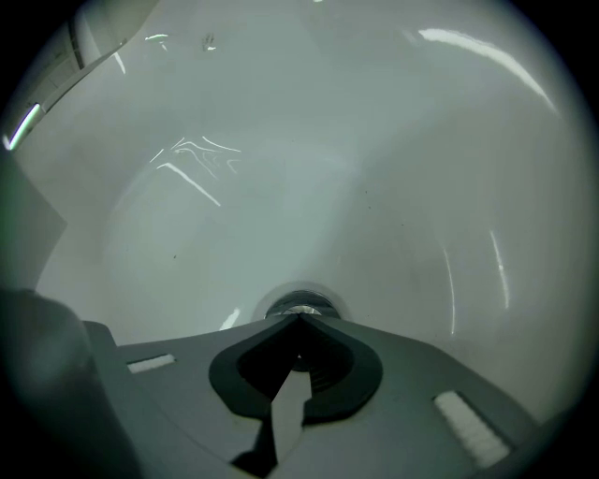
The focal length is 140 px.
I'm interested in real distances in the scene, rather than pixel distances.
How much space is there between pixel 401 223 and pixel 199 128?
421 mm

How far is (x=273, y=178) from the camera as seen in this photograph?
168 millimetres

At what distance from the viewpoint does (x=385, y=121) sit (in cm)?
13.2

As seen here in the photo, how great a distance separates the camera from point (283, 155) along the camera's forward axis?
16.4 centimetres

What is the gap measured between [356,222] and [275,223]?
0.094 metres

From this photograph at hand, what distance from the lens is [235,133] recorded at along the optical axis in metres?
0.190

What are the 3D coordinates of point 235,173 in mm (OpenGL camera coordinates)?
(-94, 101, -186)

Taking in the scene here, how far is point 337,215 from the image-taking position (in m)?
0.155

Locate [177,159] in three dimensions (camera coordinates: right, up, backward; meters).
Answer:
(-0.289, 0.196, -0.244)

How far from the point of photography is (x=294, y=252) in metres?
0.161

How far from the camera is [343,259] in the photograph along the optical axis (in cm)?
15.0

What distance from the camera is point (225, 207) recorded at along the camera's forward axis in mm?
187

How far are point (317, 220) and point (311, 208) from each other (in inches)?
0.63

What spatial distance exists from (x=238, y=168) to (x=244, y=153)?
0.083ft

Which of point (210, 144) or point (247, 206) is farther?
point (210, 144)

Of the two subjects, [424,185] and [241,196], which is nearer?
[424,185]

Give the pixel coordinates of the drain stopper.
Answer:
(302, 304)
